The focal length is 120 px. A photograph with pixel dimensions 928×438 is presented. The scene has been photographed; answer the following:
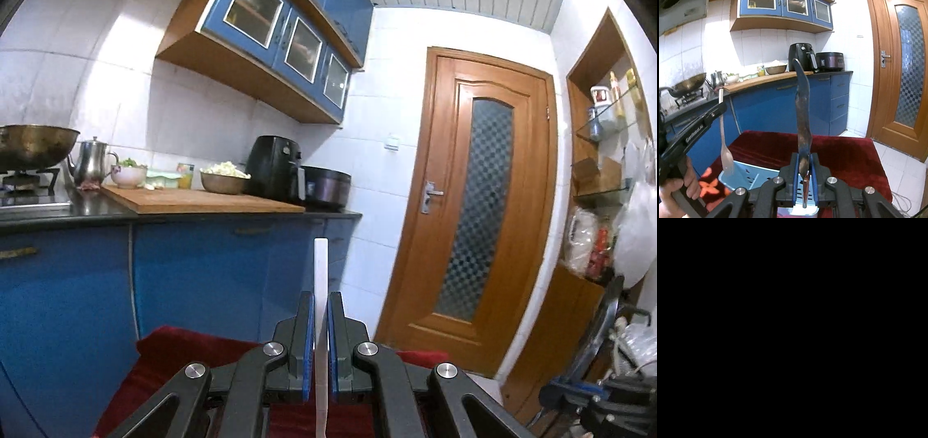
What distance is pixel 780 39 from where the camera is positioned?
1227 mm

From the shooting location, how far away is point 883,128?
3.632 feet

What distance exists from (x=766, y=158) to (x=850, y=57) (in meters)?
1.353

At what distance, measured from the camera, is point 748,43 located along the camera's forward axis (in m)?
1.041

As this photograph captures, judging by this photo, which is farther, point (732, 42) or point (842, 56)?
point (842, 56)

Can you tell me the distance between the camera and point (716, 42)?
2.779 feet

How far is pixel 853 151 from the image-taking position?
1.166ft

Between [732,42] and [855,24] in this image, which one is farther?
[855,24]

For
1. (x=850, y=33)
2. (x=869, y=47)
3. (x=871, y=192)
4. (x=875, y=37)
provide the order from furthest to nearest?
(x=850, y=33) → (x=869, y=47) → (x=875, y=37) → (x=871, y=192)

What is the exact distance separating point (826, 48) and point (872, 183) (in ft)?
5.156

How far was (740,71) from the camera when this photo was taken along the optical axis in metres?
1.065

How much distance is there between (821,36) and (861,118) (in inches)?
46.17

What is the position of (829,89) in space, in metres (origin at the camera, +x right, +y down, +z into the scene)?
(0.338, -0.186, 1.122)

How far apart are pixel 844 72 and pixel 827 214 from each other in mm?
1259

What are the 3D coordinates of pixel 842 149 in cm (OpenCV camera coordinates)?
(16.4, 13.4, 37.5)

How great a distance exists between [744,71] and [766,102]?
55.6cm

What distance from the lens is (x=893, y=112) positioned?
992 millimetres

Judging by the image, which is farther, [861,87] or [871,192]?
[861,87]

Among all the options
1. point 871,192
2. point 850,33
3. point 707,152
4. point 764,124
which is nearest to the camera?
point 871,192

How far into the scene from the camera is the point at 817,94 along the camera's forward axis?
1029 mm

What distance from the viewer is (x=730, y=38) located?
0.912m

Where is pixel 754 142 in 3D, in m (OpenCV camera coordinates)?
(-0.159, 0.132, 0.477)

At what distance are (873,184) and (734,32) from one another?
1.387 m
